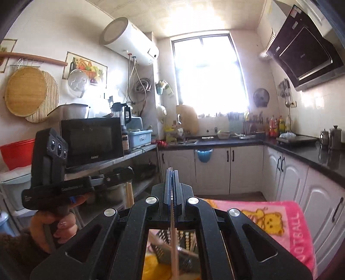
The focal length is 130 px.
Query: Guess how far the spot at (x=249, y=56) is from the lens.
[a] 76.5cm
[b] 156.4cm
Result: [b] 156.4cm
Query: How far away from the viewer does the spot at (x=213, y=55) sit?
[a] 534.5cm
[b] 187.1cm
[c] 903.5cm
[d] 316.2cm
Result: [b] 187.1cm
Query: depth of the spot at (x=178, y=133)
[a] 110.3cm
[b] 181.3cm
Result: [b] 181.3cm
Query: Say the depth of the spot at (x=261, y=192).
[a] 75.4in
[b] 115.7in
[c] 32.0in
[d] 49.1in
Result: [d] 49.1in
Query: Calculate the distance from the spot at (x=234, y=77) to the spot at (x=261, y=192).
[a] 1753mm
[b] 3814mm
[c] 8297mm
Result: [a] 1753mm
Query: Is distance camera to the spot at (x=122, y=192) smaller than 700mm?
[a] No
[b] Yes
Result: [a] No
